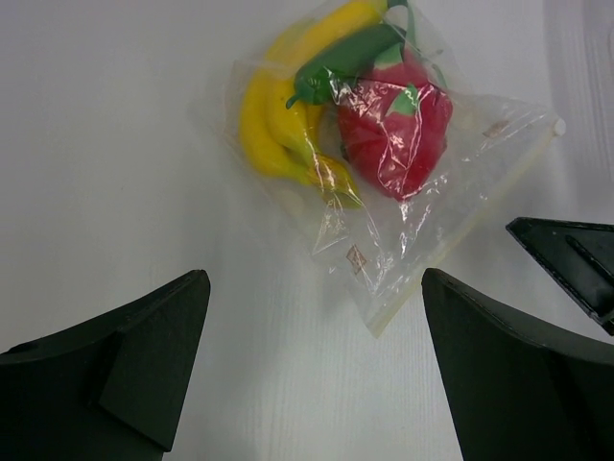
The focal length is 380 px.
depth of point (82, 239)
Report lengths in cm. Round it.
33

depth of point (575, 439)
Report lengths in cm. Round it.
6

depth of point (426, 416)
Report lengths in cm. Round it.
35

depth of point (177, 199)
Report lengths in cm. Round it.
35

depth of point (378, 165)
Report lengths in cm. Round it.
30

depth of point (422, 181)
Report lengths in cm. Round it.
32

